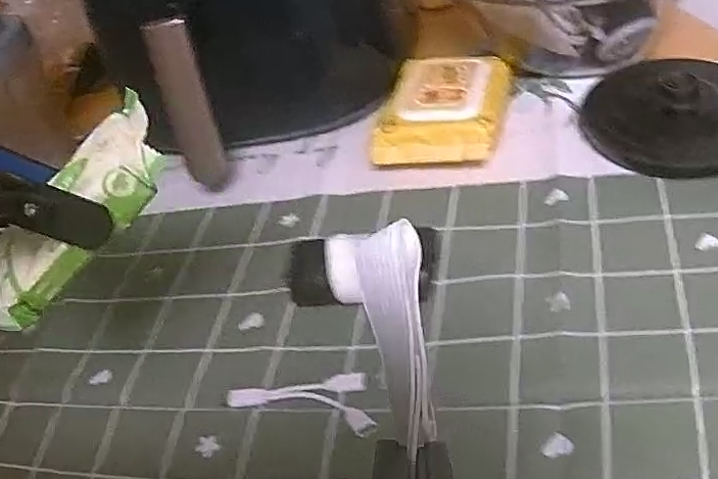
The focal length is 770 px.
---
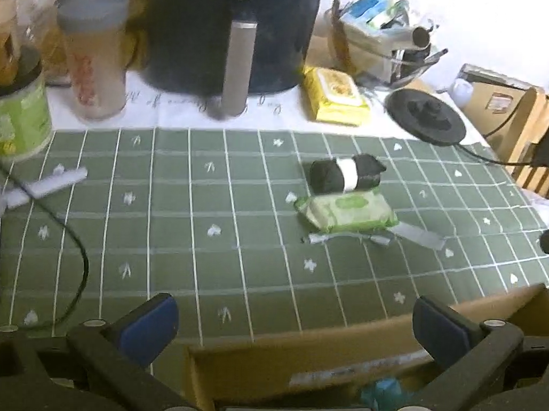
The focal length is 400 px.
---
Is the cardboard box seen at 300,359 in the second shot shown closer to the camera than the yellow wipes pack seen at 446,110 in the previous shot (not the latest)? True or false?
true

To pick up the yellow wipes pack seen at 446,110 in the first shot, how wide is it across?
9.4 cm

